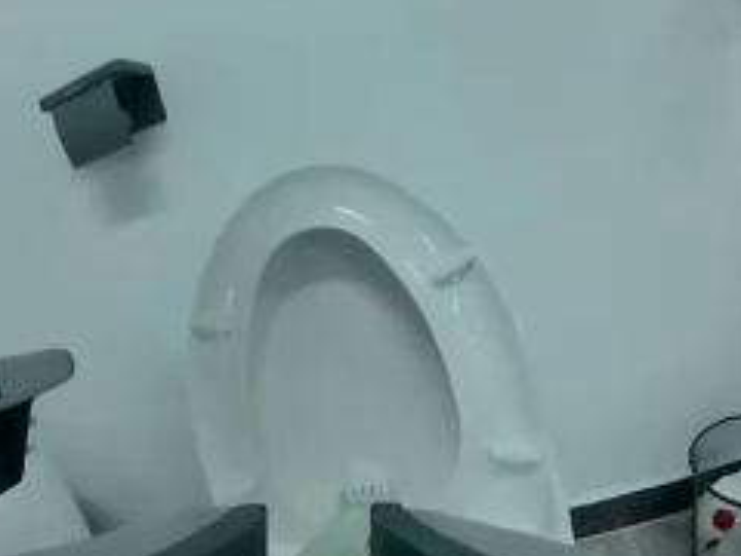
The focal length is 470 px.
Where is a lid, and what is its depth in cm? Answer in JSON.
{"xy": [341, 338], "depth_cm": 49.9}
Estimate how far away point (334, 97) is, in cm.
69.3
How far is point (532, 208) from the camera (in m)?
0.681
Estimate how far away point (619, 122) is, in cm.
62.3
